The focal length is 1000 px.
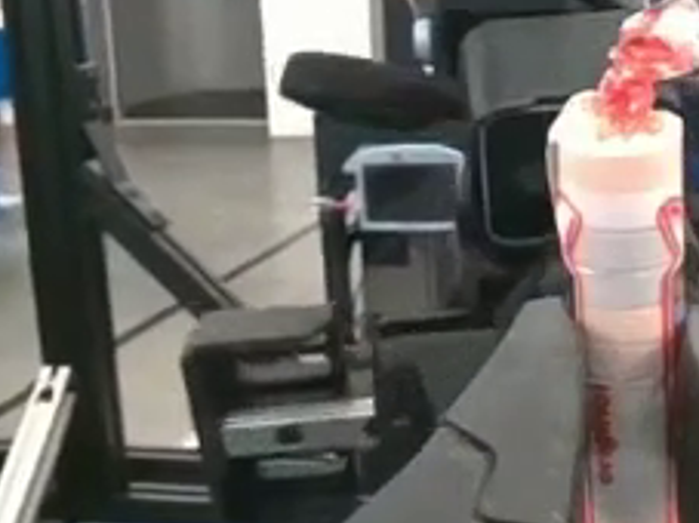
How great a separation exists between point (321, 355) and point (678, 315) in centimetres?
15.4

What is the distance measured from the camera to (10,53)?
0.630 m

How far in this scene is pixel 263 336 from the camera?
0.236 metres

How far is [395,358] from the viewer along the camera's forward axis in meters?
0.221

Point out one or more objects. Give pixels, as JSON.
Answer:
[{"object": "thin pink-white stick", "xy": [620, 383]}]

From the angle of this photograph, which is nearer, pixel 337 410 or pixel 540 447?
pixel 540 447

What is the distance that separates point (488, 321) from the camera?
234 millimetres

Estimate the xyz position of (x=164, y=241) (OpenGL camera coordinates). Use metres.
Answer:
(-0.108, 0.014, -0.641)

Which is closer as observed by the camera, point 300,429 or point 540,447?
point 540,447

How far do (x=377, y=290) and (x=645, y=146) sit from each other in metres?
2.733

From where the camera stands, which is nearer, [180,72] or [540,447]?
[540,447]

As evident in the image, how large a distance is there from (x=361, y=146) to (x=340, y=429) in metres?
2.437

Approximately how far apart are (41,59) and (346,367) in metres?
0.445

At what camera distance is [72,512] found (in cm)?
69.5

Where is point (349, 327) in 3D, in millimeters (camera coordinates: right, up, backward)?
(1, -16, -248)

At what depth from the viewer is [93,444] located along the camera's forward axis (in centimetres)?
68.8

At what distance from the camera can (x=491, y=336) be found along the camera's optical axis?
223mm

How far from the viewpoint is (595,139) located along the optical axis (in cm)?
9.3
